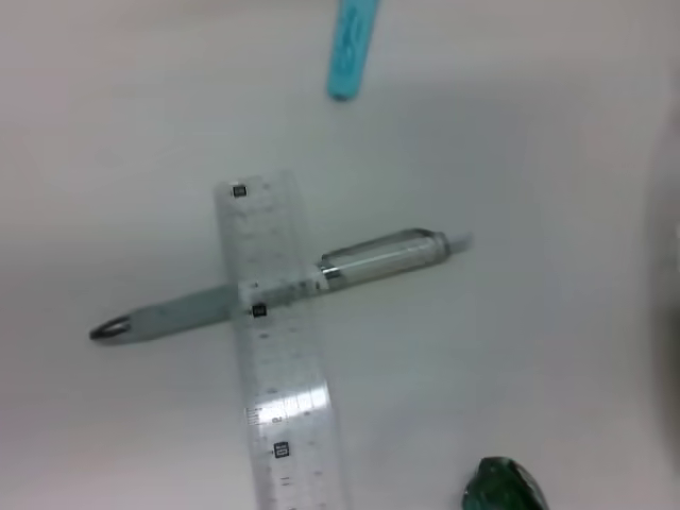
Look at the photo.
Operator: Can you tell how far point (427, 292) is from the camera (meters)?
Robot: 0.25 m
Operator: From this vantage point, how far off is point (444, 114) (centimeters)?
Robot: 29 cm
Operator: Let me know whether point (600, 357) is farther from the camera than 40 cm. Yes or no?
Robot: no
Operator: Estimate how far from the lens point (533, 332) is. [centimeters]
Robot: 24 cm
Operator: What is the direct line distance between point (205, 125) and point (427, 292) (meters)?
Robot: 0.12 m
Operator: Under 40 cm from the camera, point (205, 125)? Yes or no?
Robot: yes
